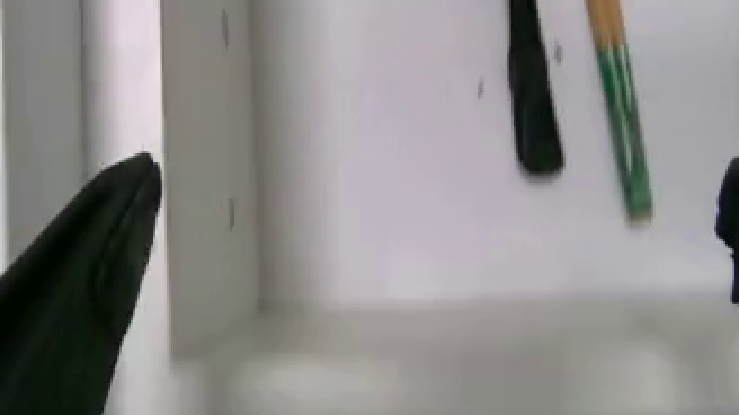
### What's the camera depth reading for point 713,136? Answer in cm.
~29.0 cm

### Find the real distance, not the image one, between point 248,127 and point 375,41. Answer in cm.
~6.4 cm

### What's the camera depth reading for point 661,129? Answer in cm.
~29.3 cm

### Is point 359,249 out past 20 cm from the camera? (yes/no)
Yes

